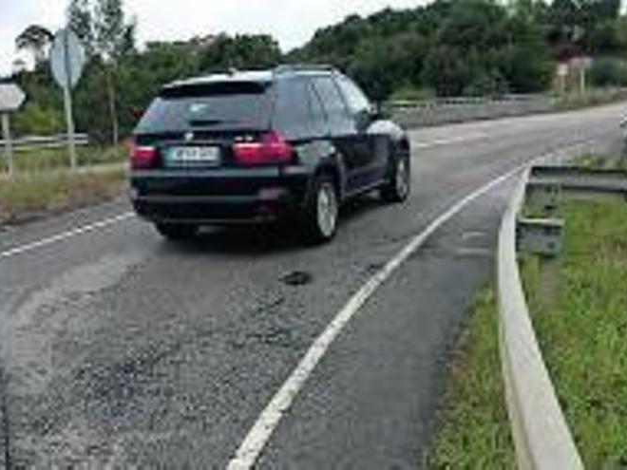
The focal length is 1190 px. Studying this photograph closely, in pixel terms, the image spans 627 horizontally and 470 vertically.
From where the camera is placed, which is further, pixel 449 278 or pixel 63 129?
pixel 63 129

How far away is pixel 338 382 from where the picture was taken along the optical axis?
259 inches

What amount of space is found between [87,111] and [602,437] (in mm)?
54196

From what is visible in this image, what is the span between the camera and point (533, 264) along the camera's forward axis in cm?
843

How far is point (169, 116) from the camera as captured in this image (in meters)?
11.2

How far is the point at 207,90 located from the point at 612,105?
46550mm

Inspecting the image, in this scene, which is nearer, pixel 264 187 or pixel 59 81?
pixel 264 187

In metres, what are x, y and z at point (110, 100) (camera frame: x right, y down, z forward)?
(-6.49, -4.32, 37.89)

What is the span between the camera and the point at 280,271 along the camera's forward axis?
10.1 m

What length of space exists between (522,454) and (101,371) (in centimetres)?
393

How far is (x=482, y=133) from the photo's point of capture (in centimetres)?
3179

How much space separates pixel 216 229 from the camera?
12771 millimetres

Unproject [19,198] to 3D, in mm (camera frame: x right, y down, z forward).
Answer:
(-3868, -475, 15533)

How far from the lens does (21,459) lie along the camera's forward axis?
5439mm

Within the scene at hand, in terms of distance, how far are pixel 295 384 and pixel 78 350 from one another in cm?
168

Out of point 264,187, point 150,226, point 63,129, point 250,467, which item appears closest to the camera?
point 250,467

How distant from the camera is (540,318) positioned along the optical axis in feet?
24.2

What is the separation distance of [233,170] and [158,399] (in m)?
4.61

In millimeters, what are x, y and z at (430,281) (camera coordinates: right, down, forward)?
(932, 370, 9477)

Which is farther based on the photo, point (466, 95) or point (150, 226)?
point (466, 95)

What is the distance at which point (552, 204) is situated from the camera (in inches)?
435

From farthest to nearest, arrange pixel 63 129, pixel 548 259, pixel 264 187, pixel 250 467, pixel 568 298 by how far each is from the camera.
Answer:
1. pixel 63 129
2. pixel 264 187
3. pixel 568 298
4. pixel 548 259
5. pixel 250 467

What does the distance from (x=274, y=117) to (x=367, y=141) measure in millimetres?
2348
